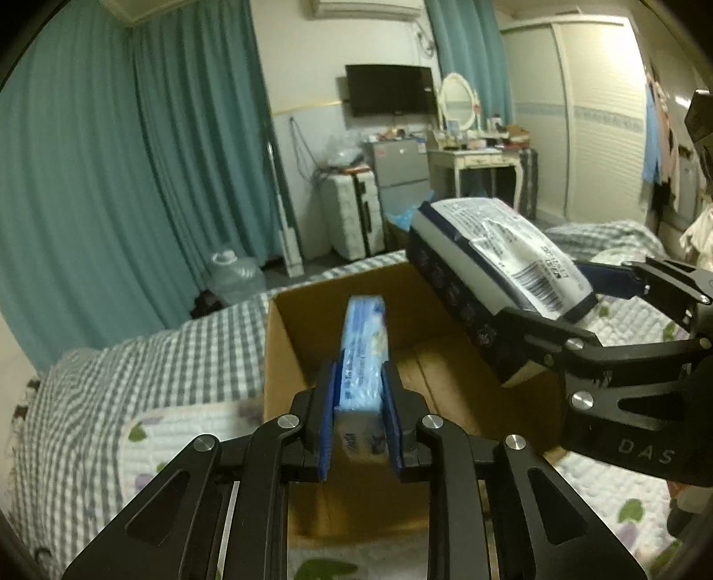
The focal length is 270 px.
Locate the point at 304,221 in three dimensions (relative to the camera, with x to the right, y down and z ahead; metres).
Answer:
(-0.351, -0.544, 1.856)

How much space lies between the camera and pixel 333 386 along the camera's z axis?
0.090 metres

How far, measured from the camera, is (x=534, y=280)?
10.5cm

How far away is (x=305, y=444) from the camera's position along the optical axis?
6.7cm

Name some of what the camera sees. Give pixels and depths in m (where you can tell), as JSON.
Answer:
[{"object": "grey checked blanket", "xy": [134, 369], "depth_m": 0.297}, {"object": "white suitcase", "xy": [352, 218], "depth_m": 1.558}, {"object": "open cardboard box", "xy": [285, 338]}, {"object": "small fridge", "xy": [401, 174], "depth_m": 1.532}, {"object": "wardrobe", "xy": [592, 124]}, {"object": "light blue tissue pack", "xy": [364, 352], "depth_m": 0.102}]

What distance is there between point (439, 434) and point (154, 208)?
184.3 cm

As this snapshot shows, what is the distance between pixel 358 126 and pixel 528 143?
1.364 metres

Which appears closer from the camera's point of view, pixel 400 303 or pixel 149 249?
pixel 400 303

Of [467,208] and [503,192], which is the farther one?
[503,192]

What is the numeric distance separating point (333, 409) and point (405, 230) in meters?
1.403

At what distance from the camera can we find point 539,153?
1.751m

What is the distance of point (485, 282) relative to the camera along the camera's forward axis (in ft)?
0.365

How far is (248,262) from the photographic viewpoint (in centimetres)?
132.8

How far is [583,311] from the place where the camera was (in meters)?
0.091

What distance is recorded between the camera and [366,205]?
1.541 m

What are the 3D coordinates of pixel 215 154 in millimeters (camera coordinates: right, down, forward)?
(-924, -958, 1473)

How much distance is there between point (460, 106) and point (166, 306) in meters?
2.446

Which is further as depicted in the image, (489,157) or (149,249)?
(489,157)
